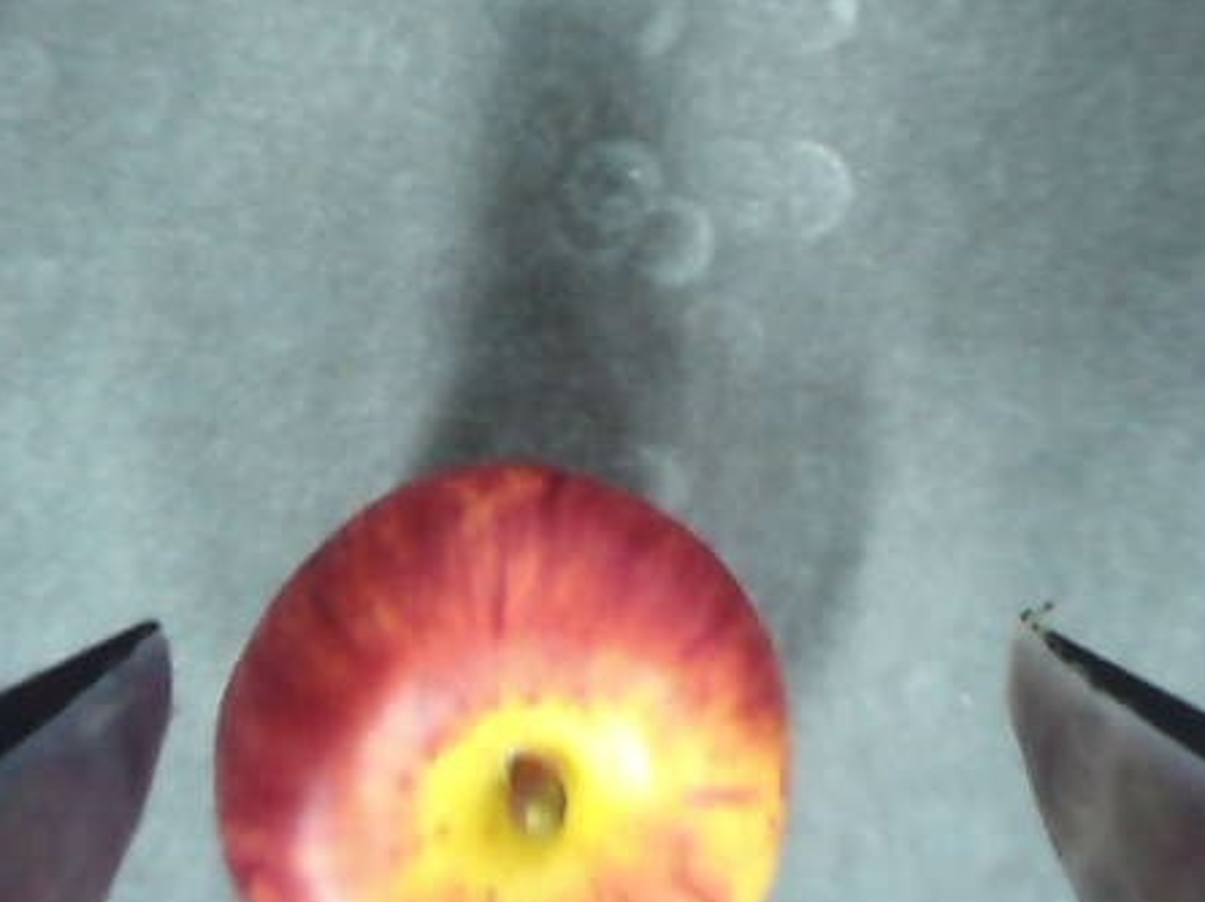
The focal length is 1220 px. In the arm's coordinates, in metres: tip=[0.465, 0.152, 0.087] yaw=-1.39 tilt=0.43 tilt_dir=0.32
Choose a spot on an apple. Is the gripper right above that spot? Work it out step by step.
Apple: pixel (505, 757)
Going straight down, the gripper lands at: (608, 646)
Offset right in the picture ≈ -0.013 m
Offset up in the picture ≈ -0.013 m
Picture right, in the arm's axes = (cos(yaw), sin(yaw)) = (cos(-1.39), sin(-1.39)) = (0.180, -0.984)
Picture up, in the arm's axes = (-sin(yaw), cos(yaw)) = (0.984, 0.180)
Move = offset right · picture right + offset up · picture up = -0.013 · (0.180, -0.984) + (-0.013) · (0.984, 0.180) = (-0.015, 0.010) m
New position = tip + move = (0.465, 0.152) + (-0.015, 0.010) = (0.450, 0.162) m
Distance to move = √((-0.015)² + 0.010²) = 0.018 m
Lined up (within 0.02 m)? 0.018 < 0.02, so yes
